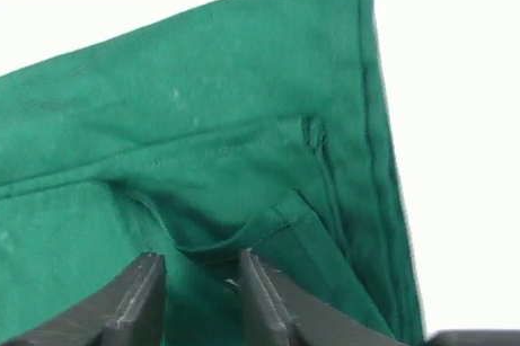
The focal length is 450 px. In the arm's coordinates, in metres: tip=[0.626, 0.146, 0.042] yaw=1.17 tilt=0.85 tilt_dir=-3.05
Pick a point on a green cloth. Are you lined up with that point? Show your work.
Green cloth: pixel (209, 134)
Where the gripper would land if it went straight down: (207, 251)
Offset right in the picture ≈ -0.003 m
Offset up in the picture ≈ 0.040 m
Picture right, in the arm's axes = (cos(yaw), sin(yaw)) = (cos(1.17), sin(1.17)) = (0.390, 0.921)
Picture up, in the arm's axes = (-sin(yaw), cos(yaw)) = (-0.921, 0.390)
Move = offset right × picture right + offset up × picture up = -0.003 × (0.390, 0.921) + 0.040 × (-0.921, 0.390) = (-0.038, 0.013) m
New position = tip + move = (0.626, 0.146) + (-0.038, 0.013) = (0.588, 0.159) m
Length of the move = √((-0.038)² + 0.013²) = 0.040 m
Lined up (within 0.02 m)? 0.040 ≥ 0.02, so no
